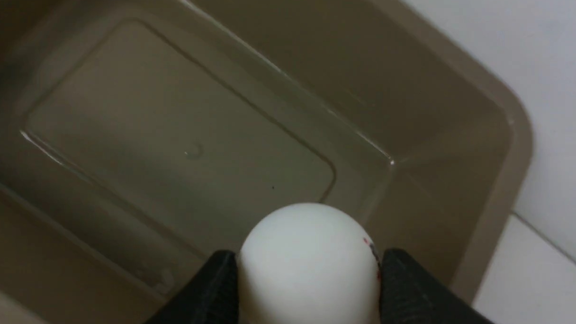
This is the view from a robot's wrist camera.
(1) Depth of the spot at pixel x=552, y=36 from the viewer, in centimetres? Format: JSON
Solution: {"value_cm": 20.5}
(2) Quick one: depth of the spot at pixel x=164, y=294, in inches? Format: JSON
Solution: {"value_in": 9.6}
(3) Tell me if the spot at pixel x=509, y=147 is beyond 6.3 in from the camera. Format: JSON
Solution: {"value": true}
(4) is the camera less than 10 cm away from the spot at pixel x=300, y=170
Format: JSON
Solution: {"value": false}
